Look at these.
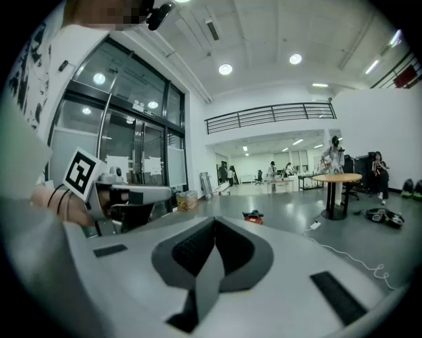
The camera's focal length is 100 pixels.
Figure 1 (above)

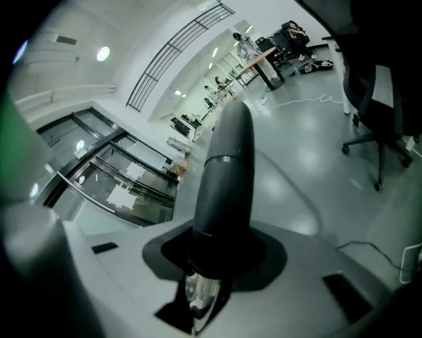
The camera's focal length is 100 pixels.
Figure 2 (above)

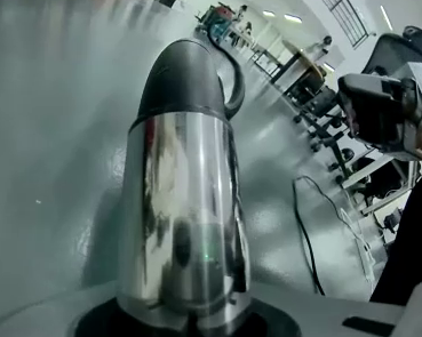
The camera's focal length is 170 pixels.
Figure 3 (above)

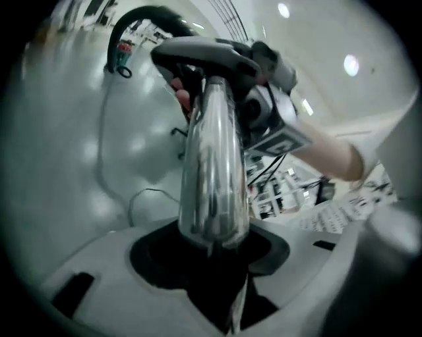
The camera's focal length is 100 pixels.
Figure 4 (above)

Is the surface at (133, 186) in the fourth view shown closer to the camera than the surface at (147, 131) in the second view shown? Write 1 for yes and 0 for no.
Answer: 1
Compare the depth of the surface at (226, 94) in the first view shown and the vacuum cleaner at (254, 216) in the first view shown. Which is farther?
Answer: surface at (226, 94) in the first view shown
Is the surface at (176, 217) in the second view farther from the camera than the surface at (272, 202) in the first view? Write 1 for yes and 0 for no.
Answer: 0
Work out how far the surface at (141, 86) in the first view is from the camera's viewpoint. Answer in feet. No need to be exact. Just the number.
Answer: 6
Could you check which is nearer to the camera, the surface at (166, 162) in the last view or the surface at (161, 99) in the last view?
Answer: surface at (166, 162) in the last view
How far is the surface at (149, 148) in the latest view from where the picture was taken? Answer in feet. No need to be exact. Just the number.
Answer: 3
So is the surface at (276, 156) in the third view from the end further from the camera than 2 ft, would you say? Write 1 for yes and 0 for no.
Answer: 1
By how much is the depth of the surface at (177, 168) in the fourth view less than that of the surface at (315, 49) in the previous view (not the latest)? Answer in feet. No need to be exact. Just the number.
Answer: 7
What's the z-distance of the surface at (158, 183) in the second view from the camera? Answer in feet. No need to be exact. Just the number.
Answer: 9
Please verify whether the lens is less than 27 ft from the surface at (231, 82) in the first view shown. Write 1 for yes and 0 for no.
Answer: 1
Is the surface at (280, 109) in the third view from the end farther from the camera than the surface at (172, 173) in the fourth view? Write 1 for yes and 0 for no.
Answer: 1
